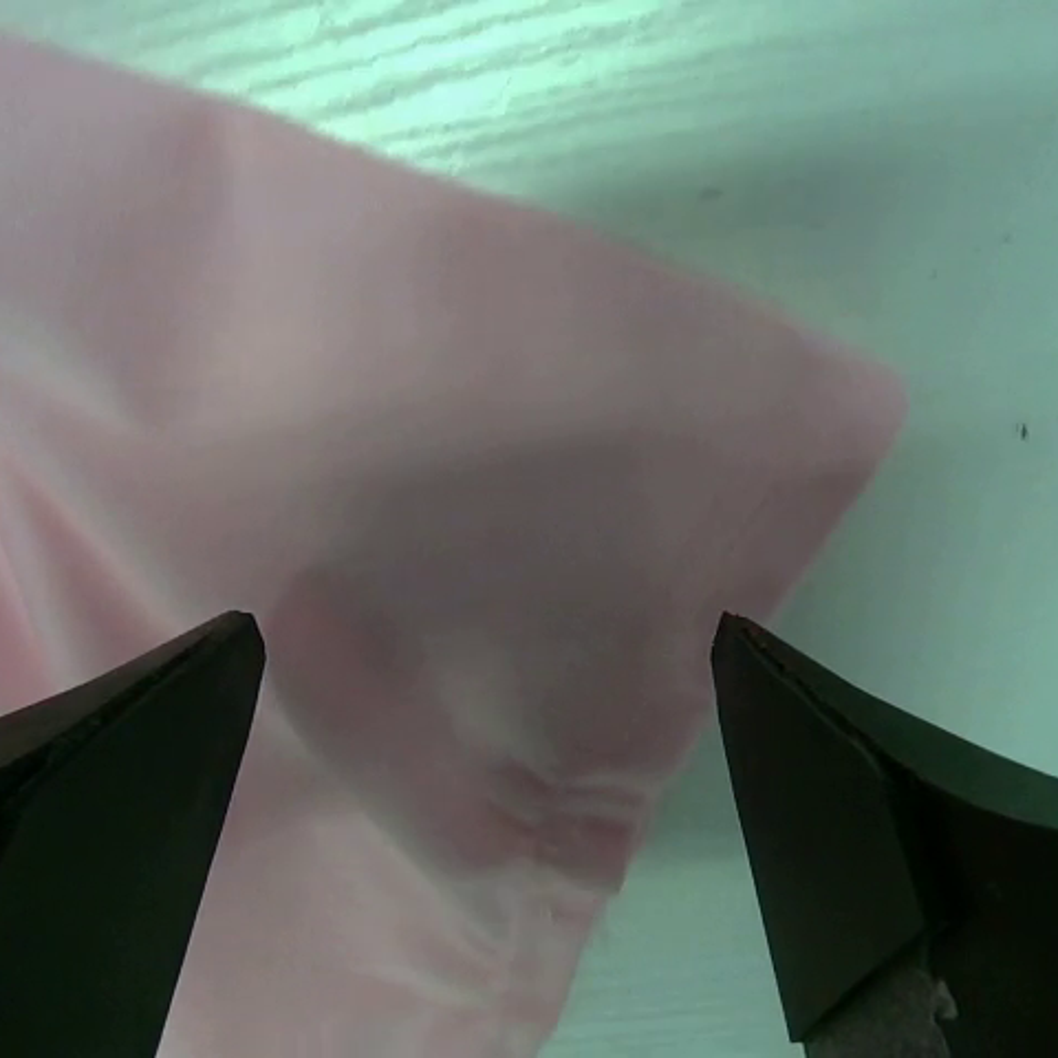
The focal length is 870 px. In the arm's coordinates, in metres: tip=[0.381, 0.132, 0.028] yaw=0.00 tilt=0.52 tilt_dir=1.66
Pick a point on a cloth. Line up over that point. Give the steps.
Cloth: pixel (173, 362)
Where the gripper would land: (494, 601)
Error right in the picture ≈ -0.055 m
Error up in the picture ≈ 0.044 m
Picture right, in the arm's axes = (cos(yaw), sin(yaw)) = (cos(0.00), sin(0.00)) = (1.000, 0.000)
Picture up, in the arm's axes = (-sin(yaw), cos(yaw)) = (0.000, 1.000)
Move = error right * picture right + error up * picture up = -0.055 * (1.000, 0.000) + 0.044 * (0.000, 1.000) = (-0.055, 0.044) m
Goal = tip + move = (0.381, 0.132) + (-0.055, 0.044) = (0.326, 0.176) m
Distance to move = sqrt((-0.055)^2 + 0.044^2) = 0.070 m
Already lined up (within 0.02 m)? 0.070 >= 0.02, so no
